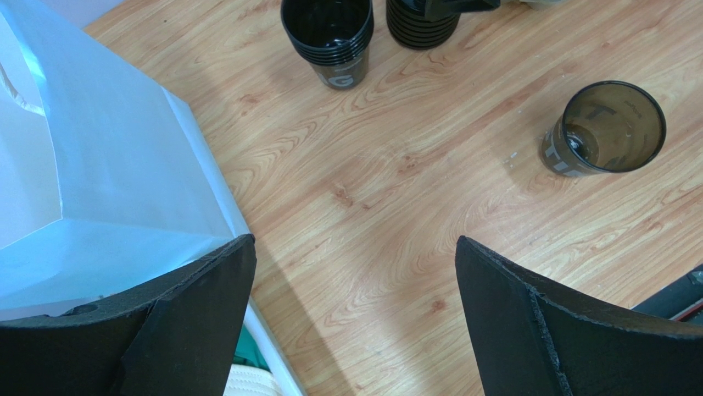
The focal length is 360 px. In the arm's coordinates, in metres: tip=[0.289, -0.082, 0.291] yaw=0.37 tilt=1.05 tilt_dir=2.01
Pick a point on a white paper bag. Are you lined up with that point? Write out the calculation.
White paper bag: at (118, 207)
Spot straight below the gripper: (386, 257)
Offset right in the picture ~ -0.157 m
Offset up in the picture ~ 0.028 m
Picture right, in the arm's axes = (cos(yaw), sin(yaw)) = (cos(0.37), sin(0.37)) = (0.932, 0.362)
Picture up, in the arm's axes = (-sin(yaw), cos(yaw)) = (-0.362, 0.932)
Move = offset right * picture right + offset up * picture up = -0.157 * (0.932, 0.362) + 0.028 * (-0.362, 0.932) = (-0.156, -0.031) m
Target = tip + move = (0.289, -0.082) + (-0.156, -0.031) = (0.133, -0.113) m
Length of the move = sqrt((-0.156)**2 + (-0.031)**2) = 0.159 m
Lined up (within 0.02 m)? 0.159 >= 0.02, so no
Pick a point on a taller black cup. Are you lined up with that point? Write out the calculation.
Taller black cup: at (328, 25)
Spot straight below the gripper: (386, 257)
Offset right in the picture ~ -0.061 m
Offset up in the picture ~ 0.258 m
Picture right, in the arm's axes = (cos(yaw), sin(yaw)) = (cos(0.37), sin(0.37)) = (0.932, 0.362)
Picture up, in the arm's axes = (-sin(yaw), cos(yaw)) = (-0.362, 0.932)
Move = offset right * picture right + offset up * picture up = -0.061 * (0.932, 0.362) + 0.258 * (-0.362, 0.932) = (-0.150, 0.218) m
Target = tip + move = (0.289, -0.082) + (-0.150, 0.218) = (0.139, 0.136) m
Length of the move = sqrt((-0.150)**2 + 0.218**2) = 0.265 m
Lined up (within 0.02 m)? 0.265 >= 0.02, so no
